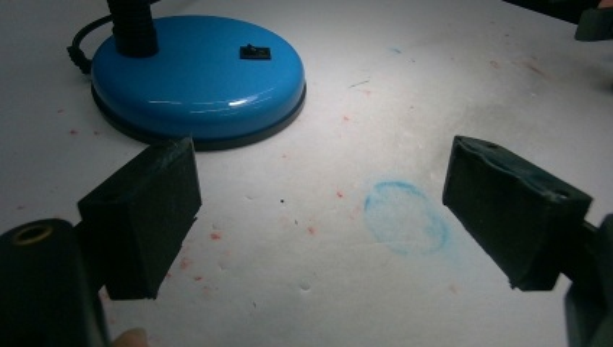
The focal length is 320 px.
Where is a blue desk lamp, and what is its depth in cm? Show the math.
Pixel: (198, 75)
Edges: (93, 60), (301, 104)
Span in the image = √((301 - 93)² + (104 - 60)²) = 213 px
Real span ≈ 13.2 cm
Depth = focal length × real span / span in the image = 320 × 13.2 / 213 = 19.8 cm
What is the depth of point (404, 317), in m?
0.13
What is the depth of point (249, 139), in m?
0.19
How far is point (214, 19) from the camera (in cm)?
25.2
